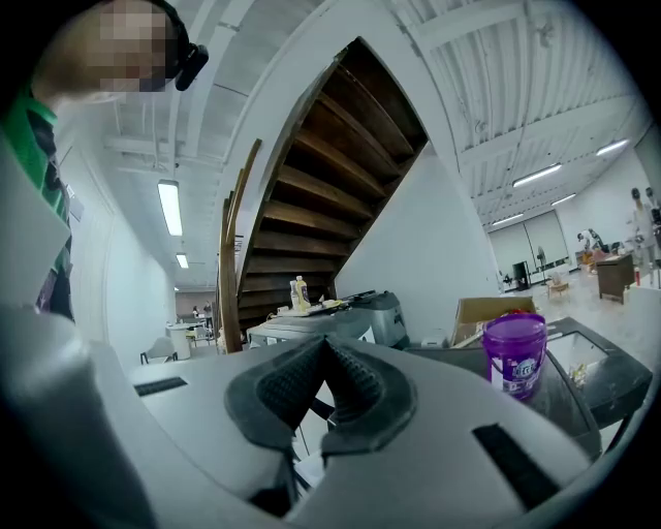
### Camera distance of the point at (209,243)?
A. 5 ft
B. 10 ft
B. 10 ft

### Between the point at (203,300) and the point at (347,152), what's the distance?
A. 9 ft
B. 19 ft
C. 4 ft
B. 19 ft

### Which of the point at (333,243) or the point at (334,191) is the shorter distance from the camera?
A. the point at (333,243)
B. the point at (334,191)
B. the point at (334,191)

